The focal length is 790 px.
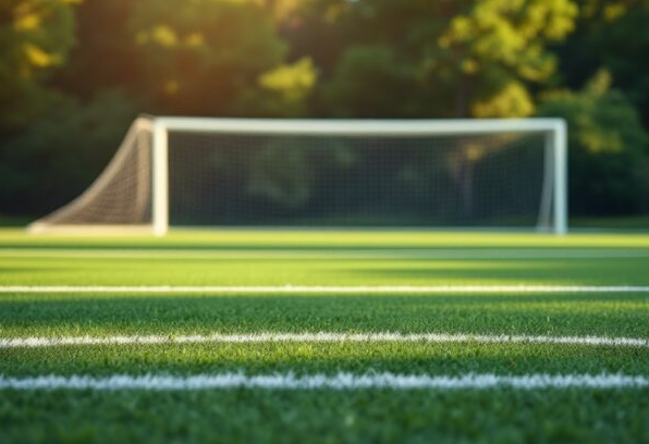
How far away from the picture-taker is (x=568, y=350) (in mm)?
2739

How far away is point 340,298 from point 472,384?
2.37 metres

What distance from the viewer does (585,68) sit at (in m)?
34.4

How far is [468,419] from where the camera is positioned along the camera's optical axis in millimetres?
1817

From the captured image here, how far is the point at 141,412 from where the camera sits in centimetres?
190

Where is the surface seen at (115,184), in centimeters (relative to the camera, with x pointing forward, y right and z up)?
(2106, -553, 99)

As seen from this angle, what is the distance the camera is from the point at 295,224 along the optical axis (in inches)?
1078

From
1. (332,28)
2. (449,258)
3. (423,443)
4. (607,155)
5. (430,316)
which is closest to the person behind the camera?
(423,443)

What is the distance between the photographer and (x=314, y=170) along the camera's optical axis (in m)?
28.2

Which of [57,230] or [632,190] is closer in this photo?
[57,230]

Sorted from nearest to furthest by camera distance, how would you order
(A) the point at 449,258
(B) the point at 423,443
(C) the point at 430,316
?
1. (B) the point at 423,443
2. (C) the point at 430,316
3. (A) the point at 449,258

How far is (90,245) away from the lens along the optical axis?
1220cm

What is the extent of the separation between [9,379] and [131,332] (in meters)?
0.92

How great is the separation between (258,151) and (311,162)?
77.8 inches

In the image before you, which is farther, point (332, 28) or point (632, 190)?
point (332, 28)

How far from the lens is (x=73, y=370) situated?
241 centimetres

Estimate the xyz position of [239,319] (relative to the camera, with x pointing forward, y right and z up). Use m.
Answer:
(3.62, -0.39, -0.45)

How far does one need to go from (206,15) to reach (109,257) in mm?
22170

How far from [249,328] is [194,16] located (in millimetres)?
27565

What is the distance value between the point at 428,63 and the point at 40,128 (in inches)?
560

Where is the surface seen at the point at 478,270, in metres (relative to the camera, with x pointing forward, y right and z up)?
(6.94, 1.36, -0.43)

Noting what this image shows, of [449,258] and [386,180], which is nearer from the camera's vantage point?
[449,258]

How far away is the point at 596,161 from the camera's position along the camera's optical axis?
2586 cm
